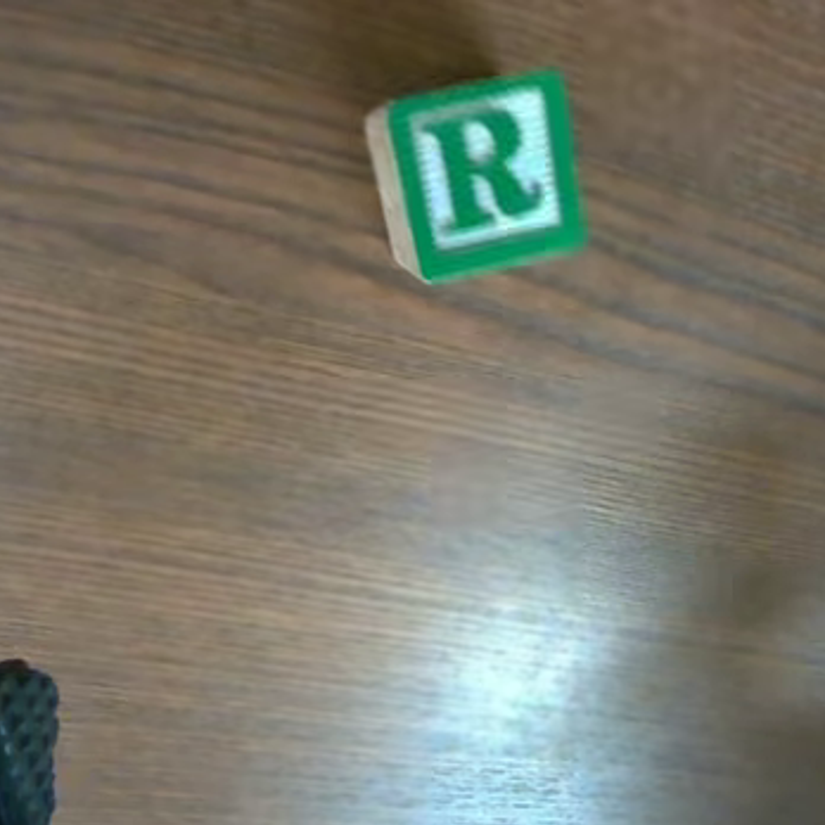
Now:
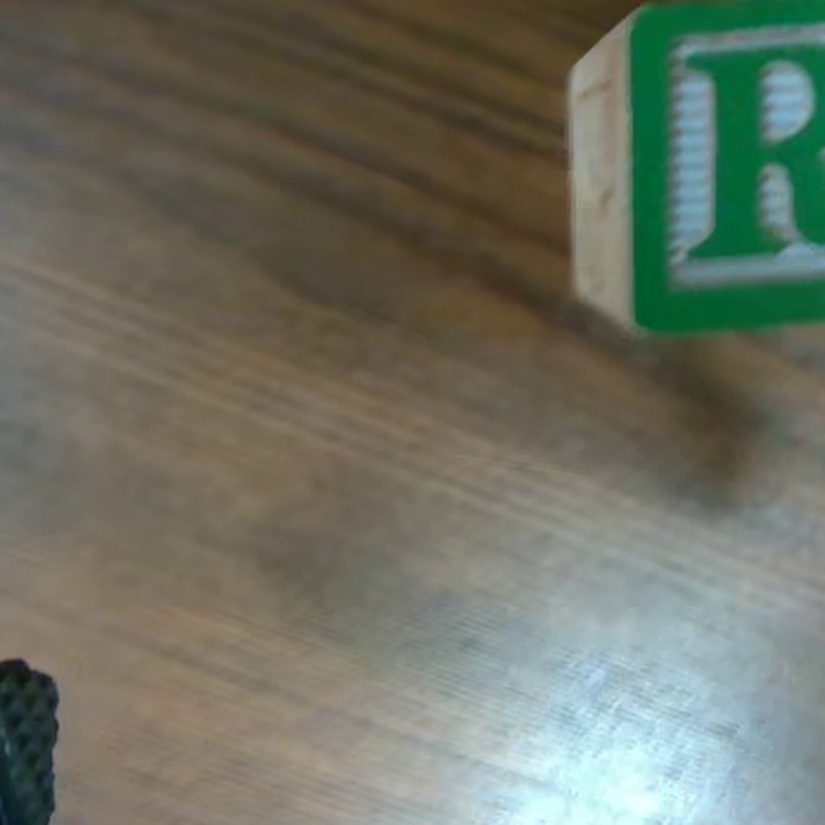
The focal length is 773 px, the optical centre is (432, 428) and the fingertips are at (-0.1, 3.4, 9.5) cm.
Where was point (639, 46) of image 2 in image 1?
[393, 123]
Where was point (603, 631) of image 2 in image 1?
[460, 487]
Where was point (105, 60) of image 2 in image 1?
[54, 153]
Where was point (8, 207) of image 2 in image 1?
[0, 263]
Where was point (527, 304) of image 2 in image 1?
[364, 274]
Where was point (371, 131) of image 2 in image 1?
[243, 178]
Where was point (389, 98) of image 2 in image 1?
[252, 154]
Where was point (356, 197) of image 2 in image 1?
[242, 222]
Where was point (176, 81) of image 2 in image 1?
[106, 161]
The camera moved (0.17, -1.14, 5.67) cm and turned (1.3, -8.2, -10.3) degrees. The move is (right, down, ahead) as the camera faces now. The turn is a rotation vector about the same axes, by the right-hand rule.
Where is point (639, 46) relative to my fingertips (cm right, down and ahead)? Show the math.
In image 1: (393, 123)
Lens distortion: small
With the camera's turn undone = (393, 123) rotated by (-1.3, 8.2, 10.3) degrees = (557, 149)
Shift in y = 149 - 46 = 103 px
Pixels from centre = 149 - 428 = -279 px
Depth = (focal length × move down - pixels from centre × move ahead) / shift = (773 × (-1.14) - (-279) × 5.67) / 103 = (-881.22 - (-1581.93)) / 103 = 700.71 / 103 = 6.8 cm
Right of the camera = (x - centre x) × depth / focal length = (639 - 432) × 6.8 / 773 = 1.8 cm
Down from the camera = (y - centre y) × depth / focal length = (46 - 428) × 6.8 / 773 = -3.4 cm
From the fingertips = (right, down, depth) - fingertips = (1.8, -3.4, 6.8) - (-0.1, 3.4, 9.5) = (1.9, -6.8, -2.7) cm
Between the fingers? no
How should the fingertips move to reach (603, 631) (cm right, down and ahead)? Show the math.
In image 1: (460, 487)
Lens distortion: small
With the camera's turn undone = (460, 487) rotated by (-1.3, 8.2, 10.3) degrees = (559, 520)
Shift in y = 520 - 631 = -111 px
Pixels from centre = 520 - 428 = 92 px
Depth = (focal length × move down - pixels from centre × move ahead) / shift = (773 × (-1.14) - 92 × 5.67) / (-111) = (-881.22 - 521.64) / (-111) = -1402.86 / (-111) = 12.6 cm
Right of the camera = (x - centre x) × depth / focal length = (603 - 432) × 12.6 / 773 = 2.8 cm
Down from the camera = (y - centre y) × depth / focal length = (631 - 428) × 12.6 / 773 = 3.3 cm
From the fingertips = (right, down, depth) - fingertips = (2.8, 3.3, 12.6) - (-0.1, 3.4, 9.5) = (2.9, -0.1, 3.1) cm
Between the fingers? no
